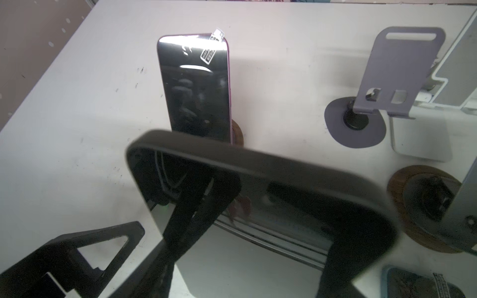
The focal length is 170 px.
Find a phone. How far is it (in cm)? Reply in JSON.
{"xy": [196, 84], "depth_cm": 17.3}
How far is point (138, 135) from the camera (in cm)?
28.7
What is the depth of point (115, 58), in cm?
36.4
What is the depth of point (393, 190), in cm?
21.3
